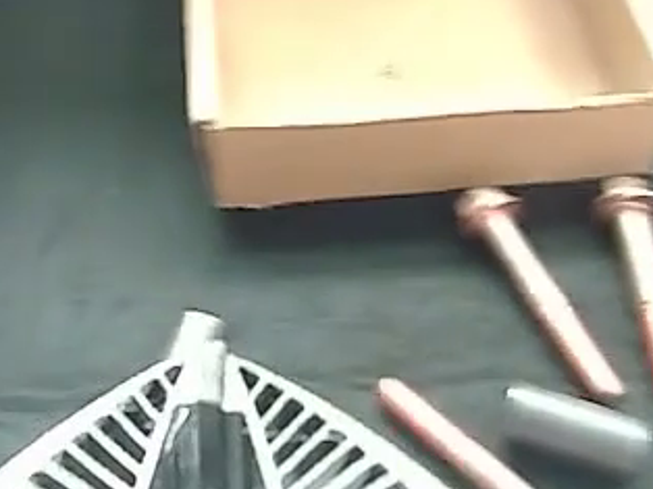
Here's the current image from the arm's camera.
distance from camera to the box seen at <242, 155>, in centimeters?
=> Approx. 28.9 cm.
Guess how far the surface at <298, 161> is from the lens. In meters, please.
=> Approx. 0.295 m.
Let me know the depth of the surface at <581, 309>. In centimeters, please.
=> Approx. 29.7 cm.
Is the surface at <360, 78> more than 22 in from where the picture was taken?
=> No.
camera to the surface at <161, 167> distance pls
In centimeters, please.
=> Approx. 32.0 cm.
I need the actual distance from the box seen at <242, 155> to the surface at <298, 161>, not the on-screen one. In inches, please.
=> Approx. 0.7 in.
